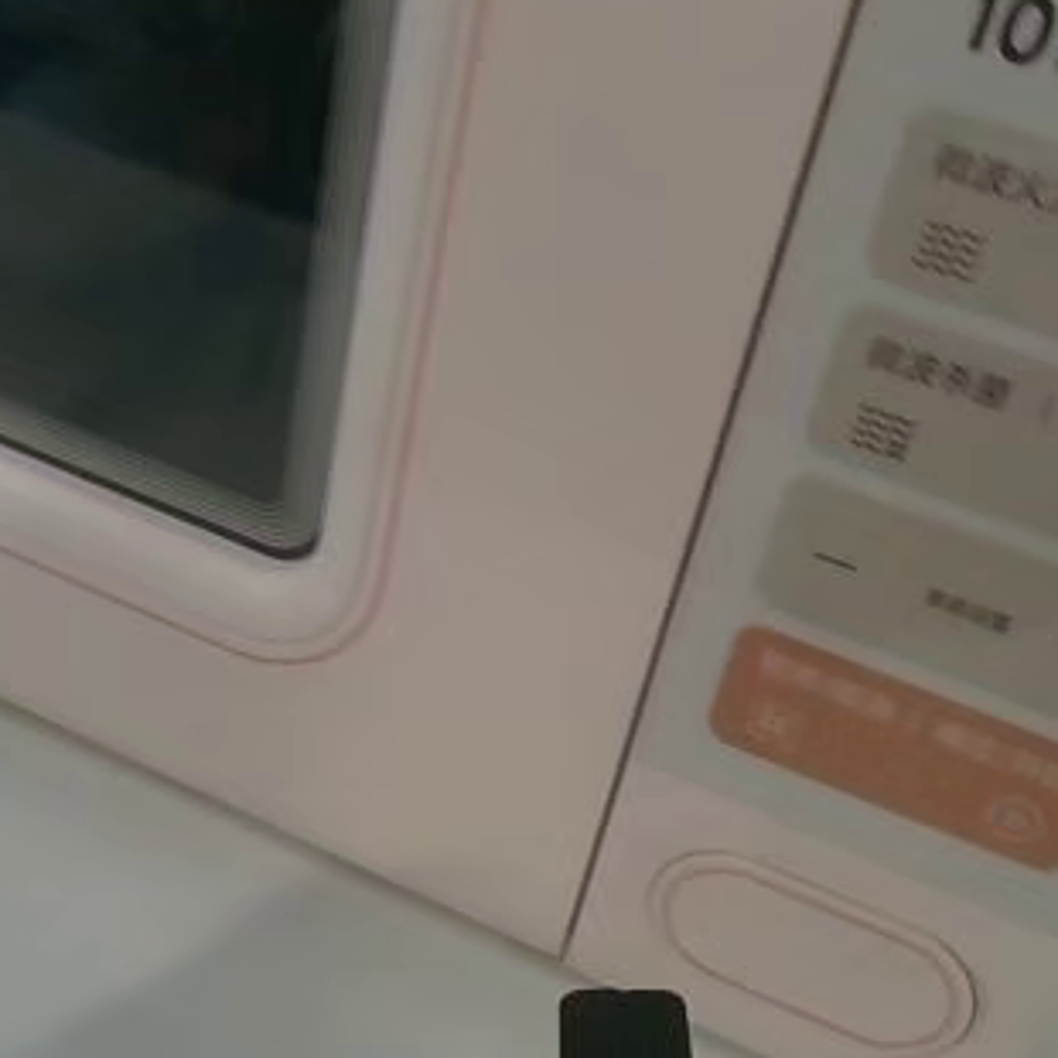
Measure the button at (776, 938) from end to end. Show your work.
Physical span: about 5.6 cm
Opposite edges: (661, 887), (969, 1026)
Span in the image = sqrt((969 - 661)^2 + (1026 - 887)^2) = 338 px
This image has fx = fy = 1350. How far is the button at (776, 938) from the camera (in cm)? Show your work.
Distance = focal length * physical span / span in the image = 1350 * 5.6 / 338 = 22.4 cm
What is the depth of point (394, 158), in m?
0.197
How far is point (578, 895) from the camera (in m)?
0.245
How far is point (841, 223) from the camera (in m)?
0.176
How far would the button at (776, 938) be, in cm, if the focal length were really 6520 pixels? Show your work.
Distance = focal length * physical span / span in the image = 6520 * 5.6 / 338 = 108.0 cm
